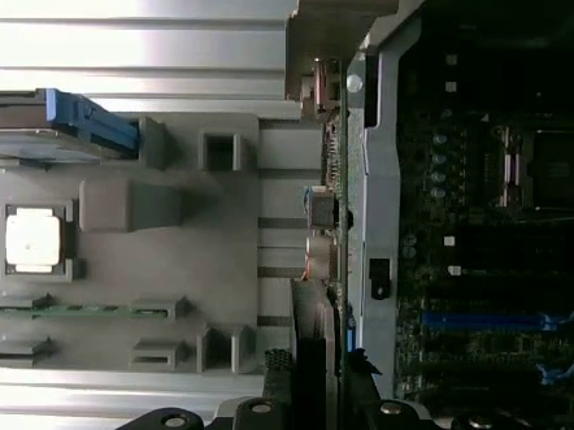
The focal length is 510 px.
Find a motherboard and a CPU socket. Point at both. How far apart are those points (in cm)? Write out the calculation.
Motherboard: at (556, 235), depth ≈ 38.7 cm
CPU socket: at (559, 164), depth ≈ 38.6 cm
Offset across the image ≈ 5.4 cm
Depth offset = 38.7 - 38.6 = 0.1 cm
Total distance = √(offset across the image² + depth offset²) = √(5.4² + 0.1²) = 5.4 cm
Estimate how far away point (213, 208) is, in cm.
41.1
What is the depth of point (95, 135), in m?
0.305
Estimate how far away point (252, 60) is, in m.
0.415
